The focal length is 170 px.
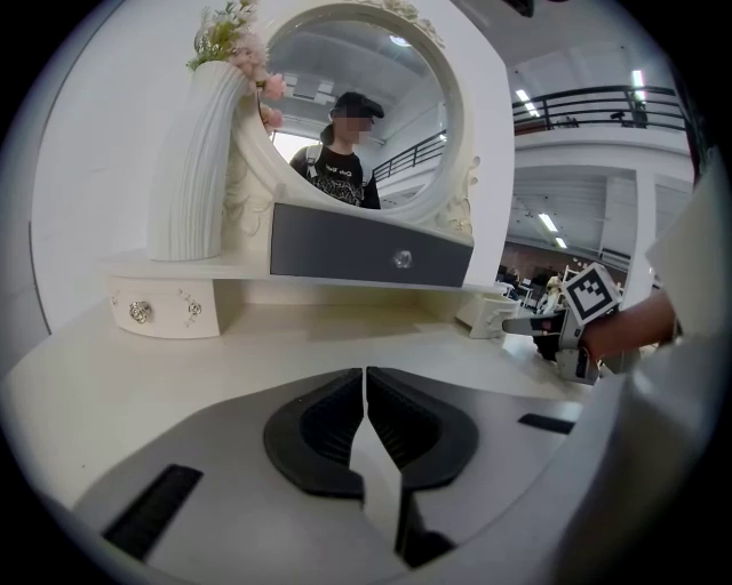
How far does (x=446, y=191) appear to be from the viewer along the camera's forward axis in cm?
33.4

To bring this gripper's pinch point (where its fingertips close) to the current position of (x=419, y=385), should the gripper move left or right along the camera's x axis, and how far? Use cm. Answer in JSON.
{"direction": "right", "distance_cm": 2.1}

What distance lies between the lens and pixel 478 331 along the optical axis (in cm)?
28.0

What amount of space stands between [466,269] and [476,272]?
36.3 centimetres

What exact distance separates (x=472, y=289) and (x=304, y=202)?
0.995 feet

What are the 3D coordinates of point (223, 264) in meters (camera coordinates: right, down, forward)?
(-0.139, -0.024, 0.142)

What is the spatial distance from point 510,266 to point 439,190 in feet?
19.904

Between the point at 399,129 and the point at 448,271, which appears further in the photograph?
the point at 399,129

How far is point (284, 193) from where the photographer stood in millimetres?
120

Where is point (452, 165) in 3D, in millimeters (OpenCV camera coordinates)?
(203, -291, 327)

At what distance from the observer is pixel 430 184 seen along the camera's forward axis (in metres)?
0.340

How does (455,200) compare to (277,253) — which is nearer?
(277,253)

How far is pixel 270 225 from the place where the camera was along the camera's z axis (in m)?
0.120

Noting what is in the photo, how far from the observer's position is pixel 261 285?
0.259m

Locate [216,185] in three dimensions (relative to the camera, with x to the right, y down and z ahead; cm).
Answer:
(-16.3, -11.4, 13.7)

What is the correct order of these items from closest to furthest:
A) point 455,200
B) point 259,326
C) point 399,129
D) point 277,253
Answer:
1. point 277,253
2. point 259,326
3. point 455,200
4. point 399,129

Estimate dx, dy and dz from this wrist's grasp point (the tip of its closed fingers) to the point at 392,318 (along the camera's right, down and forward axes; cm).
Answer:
(4.4, 0.1, 20.7)

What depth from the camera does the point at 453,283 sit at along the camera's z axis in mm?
216

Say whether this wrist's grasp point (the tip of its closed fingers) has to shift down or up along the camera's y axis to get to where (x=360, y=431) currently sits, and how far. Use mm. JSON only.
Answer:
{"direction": "down", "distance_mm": 63}

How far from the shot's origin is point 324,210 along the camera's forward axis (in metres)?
0.130

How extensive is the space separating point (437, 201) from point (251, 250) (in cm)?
37.0

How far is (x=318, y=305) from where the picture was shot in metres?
0.313

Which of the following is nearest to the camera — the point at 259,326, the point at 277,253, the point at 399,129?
the point at 277,253

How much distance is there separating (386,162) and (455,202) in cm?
394.5

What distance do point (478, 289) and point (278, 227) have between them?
0.335 m

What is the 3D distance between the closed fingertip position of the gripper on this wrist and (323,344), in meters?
0.116

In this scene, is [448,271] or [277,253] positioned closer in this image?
[277,253]
